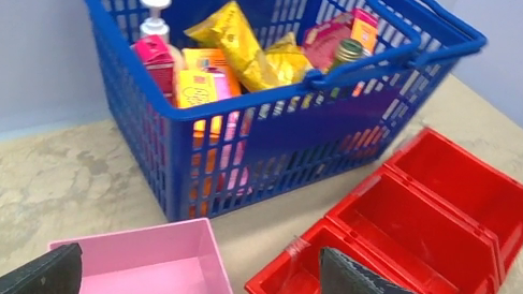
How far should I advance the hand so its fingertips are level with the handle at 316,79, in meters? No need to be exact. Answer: About 0.22 m
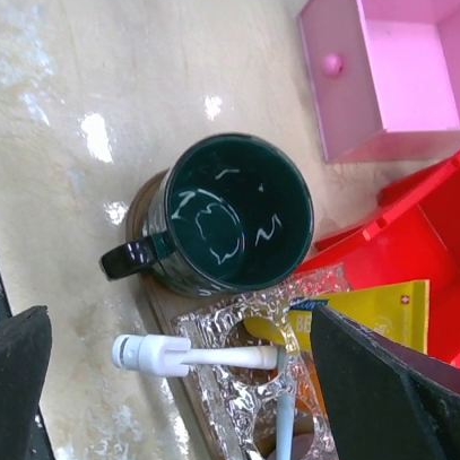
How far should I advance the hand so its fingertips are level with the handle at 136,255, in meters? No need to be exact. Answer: About 0.07 m
